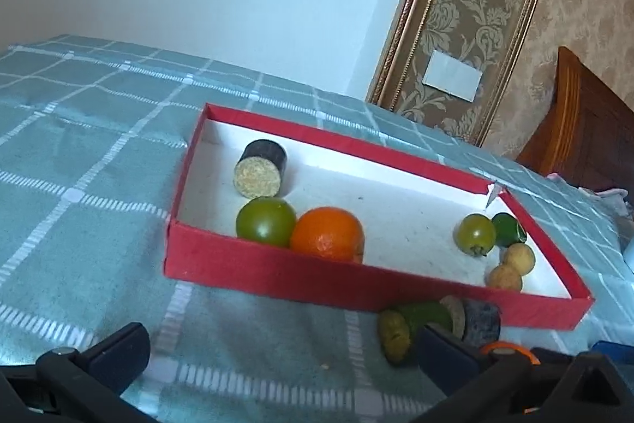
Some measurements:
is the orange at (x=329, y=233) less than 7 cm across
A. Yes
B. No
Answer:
A
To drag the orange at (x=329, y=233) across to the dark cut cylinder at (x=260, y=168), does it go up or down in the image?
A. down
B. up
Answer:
B
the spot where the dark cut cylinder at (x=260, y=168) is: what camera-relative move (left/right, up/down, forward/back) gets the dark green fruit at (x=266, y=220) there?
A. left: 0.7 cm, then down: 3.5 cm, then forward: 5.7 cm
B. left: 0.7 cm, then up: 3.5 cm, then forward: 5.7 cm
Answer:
B
